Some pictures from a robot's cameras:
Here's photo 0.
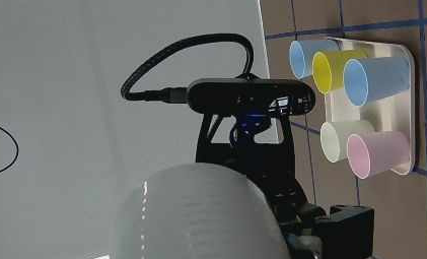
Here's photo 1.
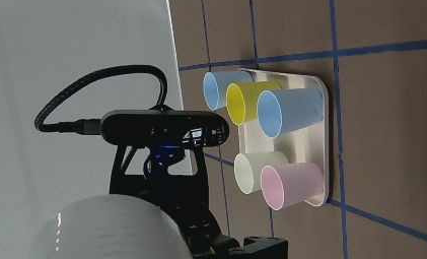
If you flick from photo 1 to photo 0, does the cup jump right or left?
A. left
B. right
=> B.
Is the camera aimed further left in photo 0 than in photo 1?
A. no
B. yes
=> B.
